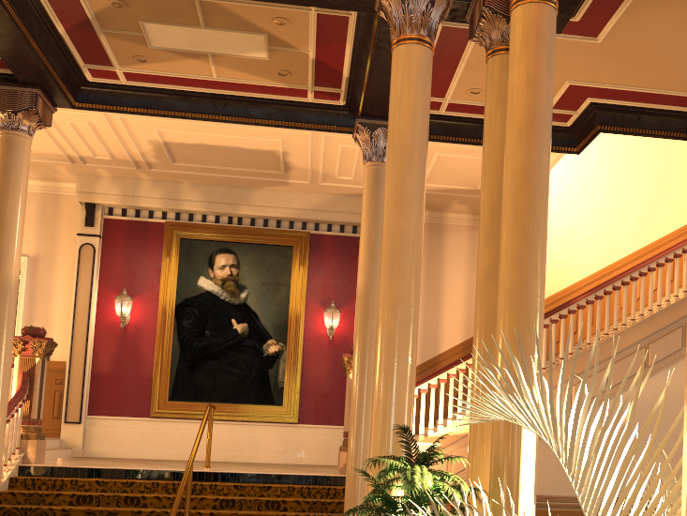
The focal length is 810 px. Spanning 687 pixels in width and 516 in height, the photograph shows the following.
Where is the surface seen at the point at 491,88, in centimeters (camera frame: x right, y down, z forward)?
(125, -143, 717)

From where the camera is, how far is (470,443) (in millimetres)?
6553

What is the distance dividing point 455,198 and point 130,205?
5649 mm

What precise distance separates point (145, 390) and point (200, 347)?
1.18 meters

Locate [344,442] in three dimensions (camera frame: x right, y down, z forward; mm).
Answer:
(36, 2460, 10745)

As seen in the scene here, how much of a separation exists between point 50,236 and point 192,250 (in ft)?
8.22

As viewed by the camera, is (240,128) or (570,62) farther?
(240,128)

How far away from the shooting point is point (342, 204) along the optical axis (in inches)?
584

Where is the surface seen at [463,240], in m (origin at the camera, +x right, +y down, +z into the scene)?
(2.26, -0.32, 15.47)

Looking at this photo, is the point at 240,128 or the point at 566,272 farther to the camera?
the point at 566,272

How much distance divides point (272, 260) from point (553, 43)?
9.19 m

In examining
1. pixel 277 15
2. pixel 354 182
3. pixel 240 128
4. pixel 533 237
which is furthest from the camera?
pixel 354 182

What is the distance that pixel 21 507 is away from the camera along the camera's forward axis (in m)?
9.41

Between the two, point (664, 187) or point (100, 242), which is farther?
point (664, 187)

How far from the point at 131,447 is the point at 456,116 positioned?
790 centimetres

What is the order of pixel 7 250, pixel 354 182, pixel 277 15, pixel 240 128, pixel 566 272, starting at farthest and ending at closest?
1. pixel 566 272
2. pixel 354 182
3. pixel 240 128
4. pixel 7 250
5. pixel 277 15

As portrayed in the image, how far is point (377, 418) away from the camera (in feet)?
21.3

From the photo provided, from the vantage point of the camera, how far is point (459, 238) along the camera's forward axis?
1547cm

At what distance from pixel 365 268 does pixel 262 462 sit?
222 inches

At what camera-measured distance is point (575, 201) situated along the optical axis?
51.7ft

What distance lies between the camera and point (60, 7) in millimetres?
8933

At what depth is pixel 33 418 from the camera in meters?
10.6

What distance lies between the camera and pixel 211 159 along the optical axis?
13.5m
